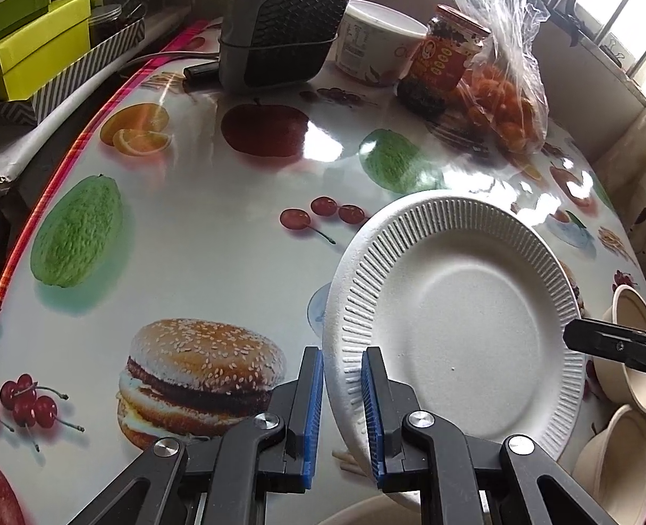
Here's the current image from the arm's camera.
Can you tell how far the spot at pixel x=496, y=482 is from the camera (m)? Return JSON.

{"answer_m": 0.058}

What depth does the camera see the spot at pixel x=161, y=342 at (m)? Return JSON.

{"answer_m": 0.160}

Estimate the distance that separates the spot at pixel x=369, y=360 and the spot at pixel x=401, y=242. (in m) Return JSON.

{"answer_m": 0.062}

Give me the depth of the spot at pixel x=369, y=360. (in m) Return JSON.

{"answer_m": 0.109}

